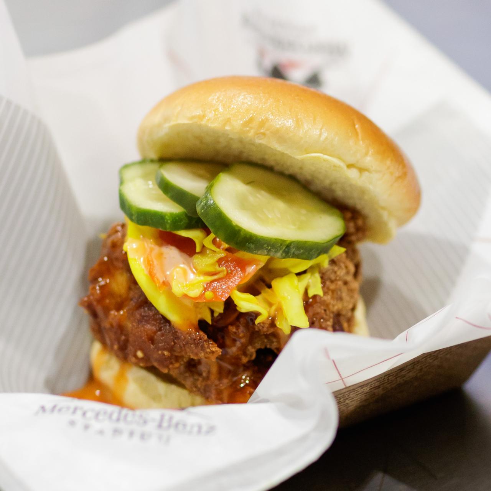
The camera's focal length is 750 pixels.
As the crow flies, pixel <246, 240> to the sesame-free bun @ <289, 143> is 4cm.
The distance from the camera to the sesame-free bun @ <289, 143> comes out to 25cm.
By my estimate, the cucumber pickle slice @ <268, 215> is 26cm from the camera.
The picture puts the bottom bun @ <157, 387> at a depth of 29cm.
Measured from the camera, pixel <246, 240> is 25cm away.
